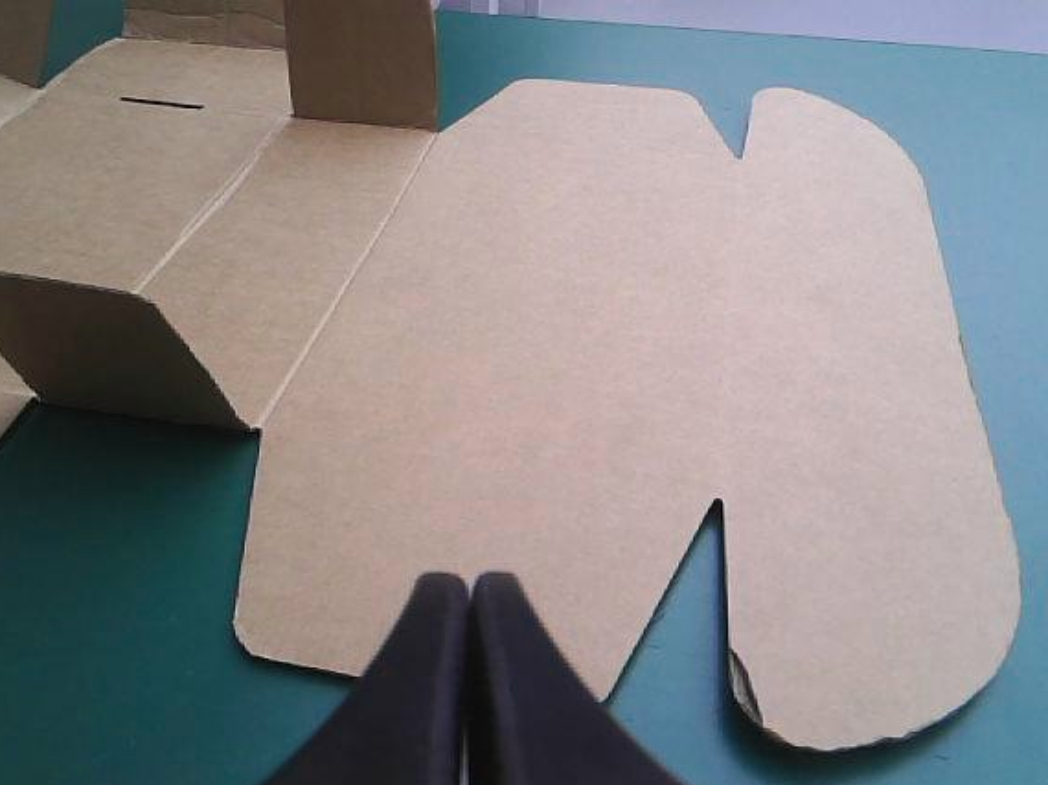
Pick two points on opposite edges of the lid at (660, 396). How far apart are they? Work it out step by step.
True size ~ 27.6 cm
Edges: (315, 342), (987, 447)
Size in pixels = sqrt((987 - 315)**2 + (447 - 342)**2) = 680 px
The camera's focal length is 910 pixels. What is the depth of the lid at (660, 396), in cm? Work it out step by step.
Depth = focal length * true size / size in pixels = 910 * 27.6 / 680 = 36.9 cm
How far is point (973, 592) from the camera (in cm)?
30.2
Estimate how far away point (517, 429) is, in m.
0.366
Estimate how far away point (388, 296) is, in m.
0.435
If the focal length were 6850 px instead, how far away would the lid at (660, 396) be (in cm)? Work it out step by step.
Depth = focal length * true size / size in pixels = 6850 * 27.6 / 680 = 278.0 cm
